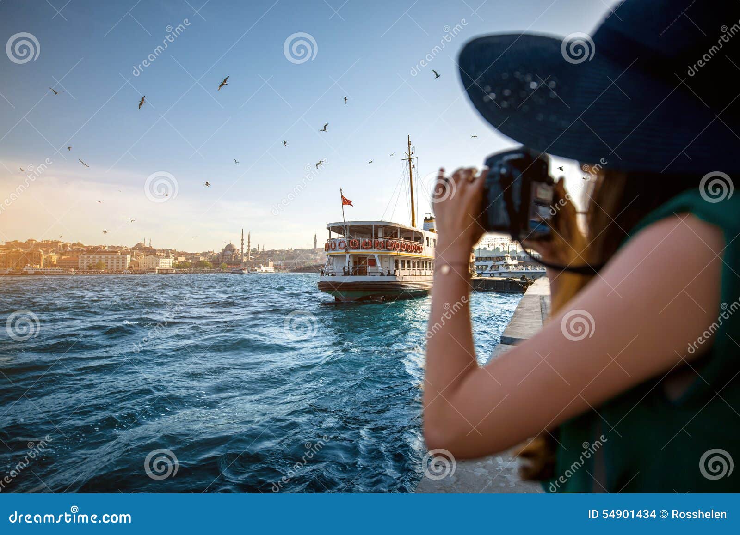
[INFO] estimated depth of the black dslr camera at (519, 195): 46.3 centimetres
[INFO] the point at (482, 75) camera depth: 47.8 centimetres
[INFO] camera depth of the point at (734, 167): 43.1 centimetres
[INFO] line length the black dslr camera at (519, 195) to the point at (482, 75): 15.0 centimetres
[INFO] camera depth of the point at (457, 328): 45.3 centimetres
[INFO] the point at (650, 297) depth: 42.6 centimetres
